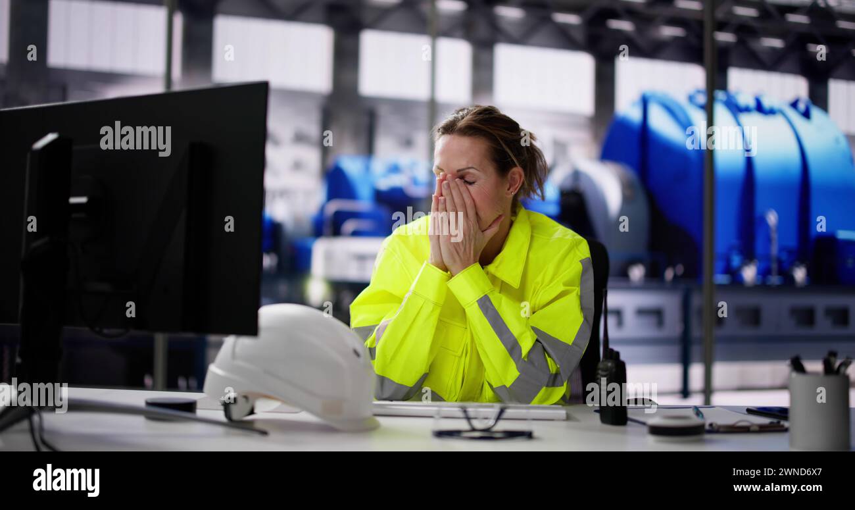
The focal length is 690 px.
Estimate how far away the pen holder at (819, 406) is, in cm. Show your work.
Edge pixels: (819, 372), (819, 450)
Real size: about 12.2 cm
Size in pixels = 450 - 372 = 78 px
Distance from the camera = focal length * real size / size in pixels = 690 * 12.2 / 78 = 107.9 cm
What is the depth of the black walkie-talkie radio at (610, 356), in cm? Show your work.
Edge pixels: (606, 291), (611, 425)
Real size: about 26.5 cm
Size in pixels = sqrt((611 - 606)^2 + (425 - 291)^2) = 134 px
Distance from the camera = focal length * real size / size in pixels = 690 * 26.5 / 134 = 136.5 cm
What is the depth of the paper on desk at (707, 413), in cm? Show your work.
Edge pixels: (629, 417), (775, 419)
Real size: about 30.5 cm
Size in pixels = sqrt((775 - 629)^2 + (419 - 417)^2) = 146 px
Distance from the camera = focal length * real size / size in pixels = 690 * 30.5 / 146 = 144.1 cm
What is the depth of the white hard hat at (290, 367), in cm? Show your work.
Edge pixels: (205, 376), (376, 376)
Real size: about 28.8 cm
Size in pixels = 376 - 205 = 171 px
Distance from the camera = focal length * real size / size in pixels = 690 * 28.8 / 171 = 116.2 cm
